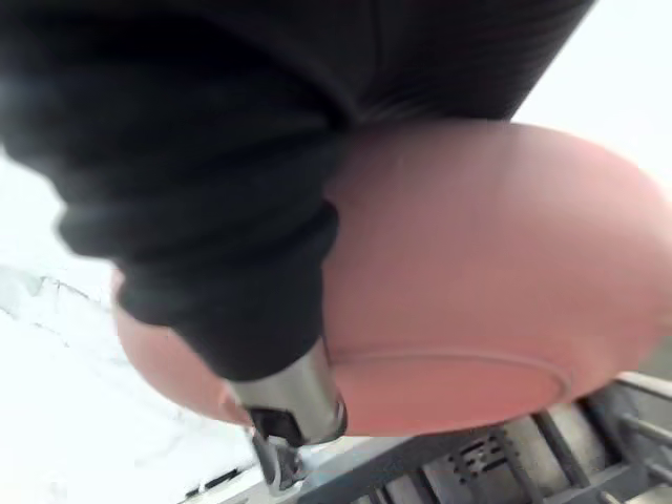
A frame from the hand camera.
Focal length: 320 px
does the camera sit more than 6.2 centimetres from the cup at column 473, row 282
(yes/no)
yes

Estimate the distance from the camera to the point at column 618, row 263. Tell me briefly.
That's 9.0 centimetres.

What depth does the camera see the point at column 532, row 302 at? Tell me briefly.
Around 9.3 centimetres.

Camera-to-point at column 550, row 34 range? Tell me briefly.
Depth: 6.1 centimetres.

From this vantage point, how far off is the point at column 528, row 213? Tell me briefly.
It's 8.7 centimetres away.

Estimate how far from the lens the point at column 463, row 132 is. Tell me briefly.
It's about 8.7 centimetres away.

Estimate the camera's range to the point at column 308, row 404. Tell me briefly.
It's 8.5 centimetres away.

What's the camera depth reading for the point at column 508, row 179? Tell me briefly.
Estimated at 8.7 centimetres.

